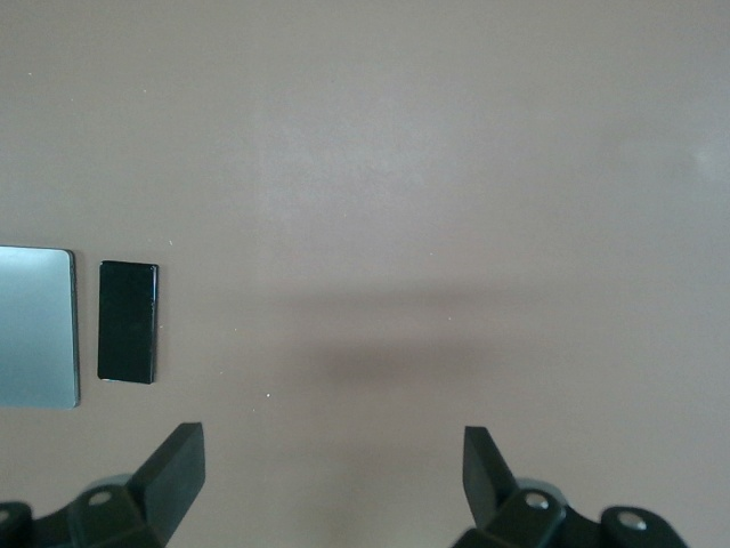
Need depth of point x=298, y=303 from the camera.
567 mm
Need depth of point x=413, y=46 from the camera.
526 mm
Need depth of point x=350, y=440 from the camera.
590 mm
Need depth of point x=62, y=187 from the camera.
551 mm
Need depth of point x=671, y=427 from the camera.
583 mm
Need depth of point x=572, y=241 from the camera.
554 mm
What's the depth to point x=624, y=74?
528 mm
